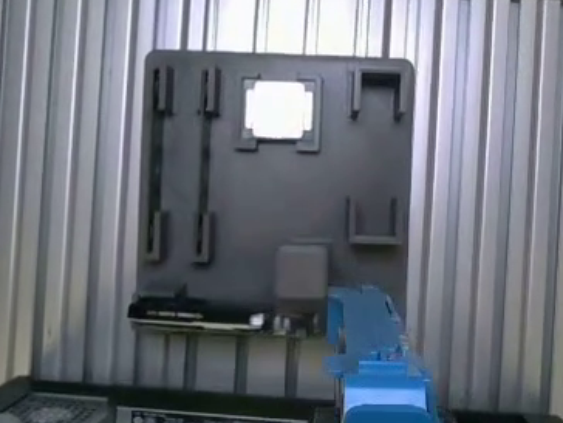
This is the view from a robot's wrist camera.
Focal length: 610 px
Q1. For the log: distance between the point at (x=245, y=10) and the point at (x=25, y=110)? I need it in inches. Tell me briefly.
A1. Somewhere around 7.4 in.

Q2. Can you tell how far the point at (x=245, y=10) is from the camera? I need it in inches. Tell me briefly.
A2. It's 18.6 in away.

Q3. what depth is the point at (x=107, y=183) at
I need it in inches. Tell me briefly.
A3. I'd say 19.0 in.

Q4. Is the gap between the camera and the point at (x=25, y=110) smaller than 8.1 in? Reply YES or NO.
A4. NO

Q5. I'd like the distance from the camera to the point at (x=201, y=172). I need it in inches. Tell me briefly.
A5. Its depth is about 18.3 in.

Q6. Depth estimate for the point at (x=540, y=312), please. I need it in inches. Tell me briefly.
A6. I'd say 18.1 in.

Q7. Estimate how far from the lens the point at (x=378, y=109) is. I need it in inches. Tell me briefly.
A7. The camera is 18.1 in from the point at (x=378, y=109).

